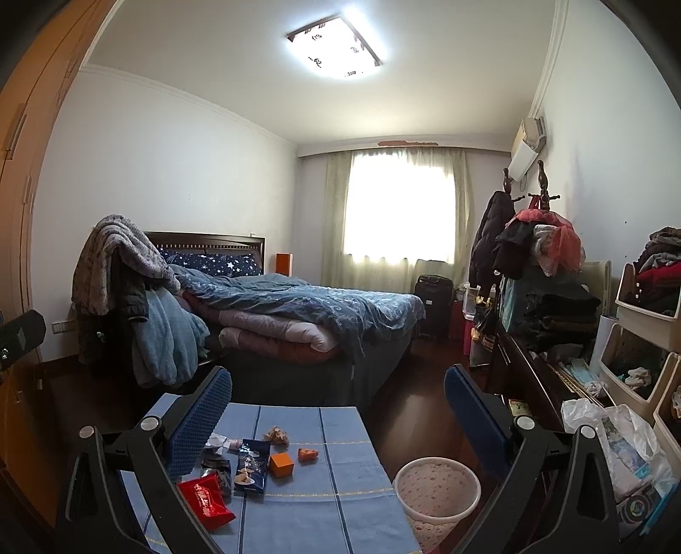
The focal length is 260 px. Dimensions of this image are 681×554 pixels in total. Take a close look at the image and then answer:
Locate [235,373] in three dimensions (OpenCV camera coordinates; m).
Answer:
(-0.449, 0.353, 1.055)

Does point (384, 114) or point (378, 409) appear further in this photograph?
point (384, 114)

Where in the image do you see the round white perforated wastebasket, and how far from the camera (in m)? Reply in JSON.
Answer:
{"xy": [436, 490], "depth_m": 0.544}

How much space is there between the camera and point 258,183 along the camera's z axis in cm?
313.9

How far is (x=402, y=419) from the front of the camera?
1.399m

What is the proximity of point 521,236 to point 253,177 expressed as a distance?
122.67 inches

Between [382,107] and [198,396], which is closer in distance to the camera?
[198,396]

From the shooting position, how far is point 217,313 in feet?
3.727

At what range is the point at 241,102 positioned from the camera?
2.217 meters

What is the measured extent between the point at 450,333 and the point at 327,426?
8.674 feet

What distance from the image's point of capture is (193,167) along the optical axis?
2225 mm

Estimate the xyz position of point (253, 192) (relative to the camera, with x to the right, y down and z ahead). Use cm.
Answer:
(-108.1, -130.7, 311.2)

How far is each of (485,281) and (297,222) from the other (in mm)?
2984

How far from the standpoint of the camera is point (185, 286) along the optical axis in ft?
4.286

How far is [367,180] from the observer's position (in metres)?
3.378

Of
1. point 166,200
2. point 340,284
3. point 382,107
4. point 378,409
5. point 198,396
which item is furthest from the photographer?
point 340,284

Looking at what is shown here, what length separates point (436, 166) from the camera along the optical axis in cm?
297.4

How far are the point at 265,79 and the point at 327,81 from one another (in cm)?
60.2
